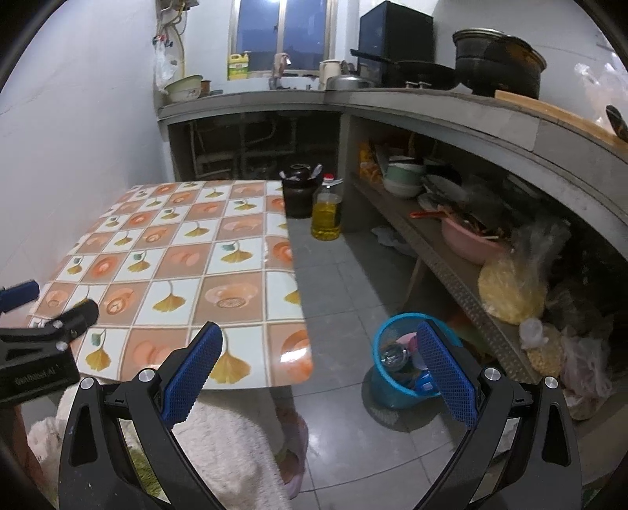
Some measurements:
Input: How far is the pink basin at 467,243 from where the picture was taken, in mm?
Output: 543
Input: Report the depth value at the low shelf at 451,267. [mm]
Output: 567
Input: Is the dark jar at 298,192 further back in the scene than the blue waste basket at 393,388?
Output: yes
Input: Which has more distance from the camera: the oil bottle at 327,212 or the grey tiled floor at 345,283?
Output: oil bottle
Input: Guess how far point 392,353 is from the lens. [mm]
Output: 531
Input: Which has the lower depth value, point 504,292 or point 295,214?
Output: point 504,292
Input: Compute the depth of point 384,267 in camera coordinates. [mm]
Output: 1129
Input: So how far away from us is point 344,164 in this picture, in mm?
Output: 1139
